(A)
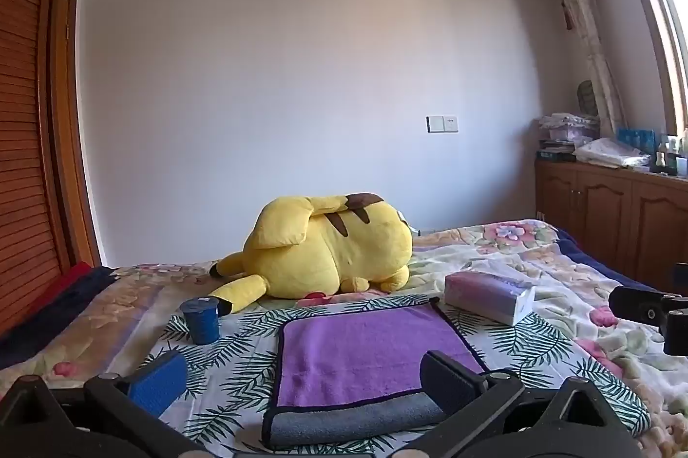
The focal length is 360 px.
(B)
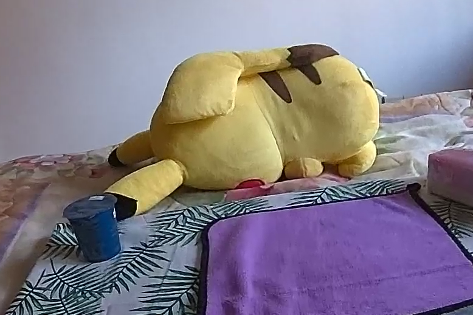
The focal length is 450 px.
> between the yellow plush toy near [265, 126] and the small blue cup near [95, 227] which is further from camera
the yellow plush toy
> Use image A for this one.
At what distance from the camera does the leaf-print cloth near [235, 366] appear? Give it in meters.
roughly 0.520 metres
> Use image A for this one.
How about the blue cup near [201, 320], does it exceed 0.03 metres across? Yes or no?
yes
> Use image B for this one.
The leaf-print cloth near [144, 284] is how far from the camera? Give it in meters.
roughly 0.476 metres
